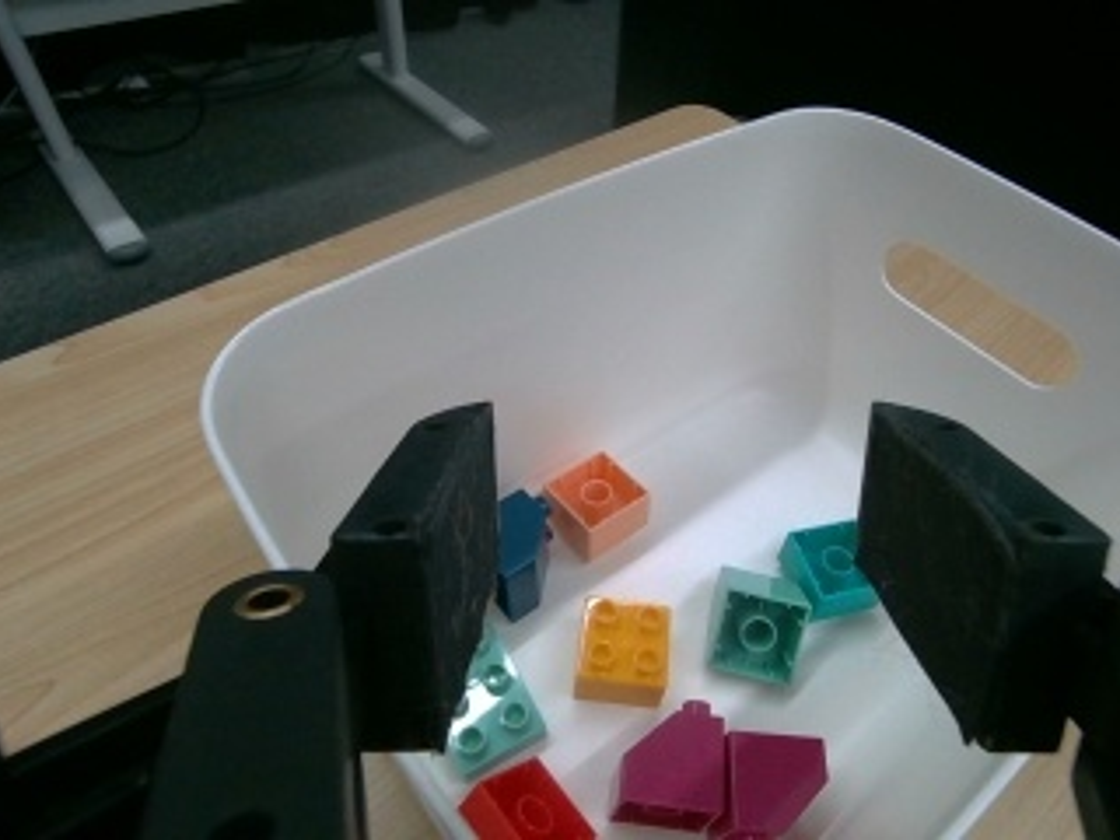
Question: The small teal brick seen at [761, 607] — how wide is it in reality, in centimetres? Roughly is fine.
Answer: Around 3 centimetres across.

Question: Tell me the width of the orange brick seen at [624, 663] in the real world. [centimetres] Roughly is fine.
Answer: 3 centimetres or so.

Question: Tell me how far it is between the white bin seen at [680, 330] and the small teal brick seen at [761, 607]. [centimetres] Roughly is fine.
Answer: Best guess: 12 centimetres.

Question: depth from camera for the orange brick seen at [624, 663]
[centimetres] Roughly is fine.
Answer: It's about 26 centimetres away.

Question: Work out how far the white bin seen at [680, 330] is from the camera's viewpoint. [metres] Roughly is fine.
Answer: About 0.32 metres.

